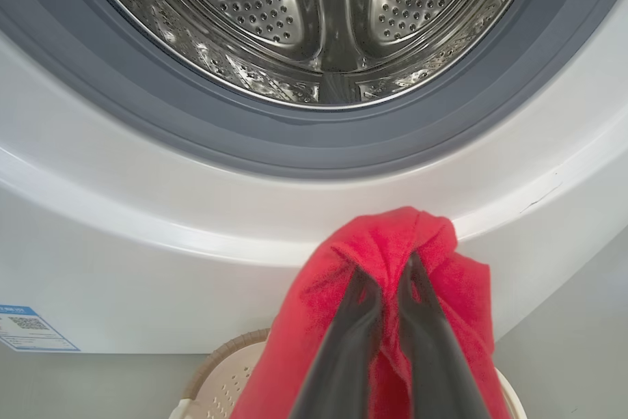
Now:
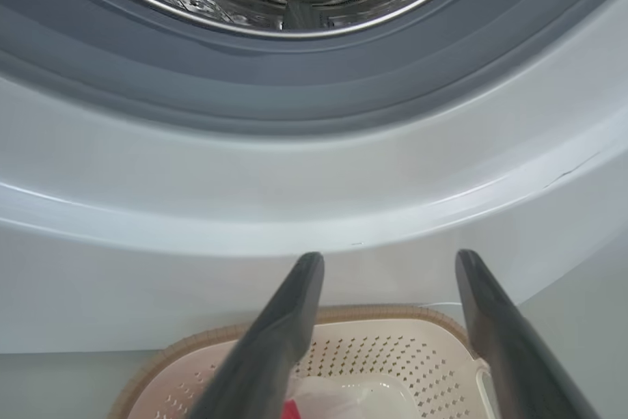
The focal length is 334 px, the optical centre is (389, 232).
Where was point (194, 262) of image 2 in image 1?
[256, 271]
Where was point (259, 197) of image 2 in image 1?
[307, 221]
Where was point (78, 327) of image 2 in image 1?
[154, 327]
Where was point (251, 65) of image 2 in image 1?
[307, 130]
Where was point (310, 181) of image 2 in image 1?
[344, 210]
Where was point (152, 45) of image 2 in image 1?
[245, 119]
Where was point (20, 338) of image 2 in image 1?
[105, 337]
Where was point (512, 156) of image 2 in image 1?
[495, 190]
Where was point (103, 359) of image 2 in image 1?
[164, 362]
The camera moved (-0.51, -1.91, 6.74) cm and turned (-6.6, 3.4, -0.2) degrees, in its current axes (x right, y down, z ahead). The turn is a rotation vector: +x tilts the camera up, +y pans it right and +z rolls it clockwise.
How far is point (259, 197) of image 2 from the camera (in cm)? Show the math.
Same point in image 1: (307, 221)
Lens distortion: small
With the camera's turn undone = (307, 221) rotated by (6.6, -3.4, 0.2) degrees = (285, 181)
Parallax in x = 285 - 259 = 26 px
Pixels from centre = 285 - 389 = -104 px
Depth = (focal length · move right - pixels from centre · move ahead) / parallax = (334 · (-0.51) - (-104) · 6.74) / 26 = (-170.34 - (-700.96)) / 26 = 530.62 / 26 = 20.4 cm
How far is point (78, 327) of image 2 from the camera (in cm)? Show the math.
Same point in image 1: (154, 327)
Lens distortion: too large to triangulate
Depth by eye ≈ 26.8 cm
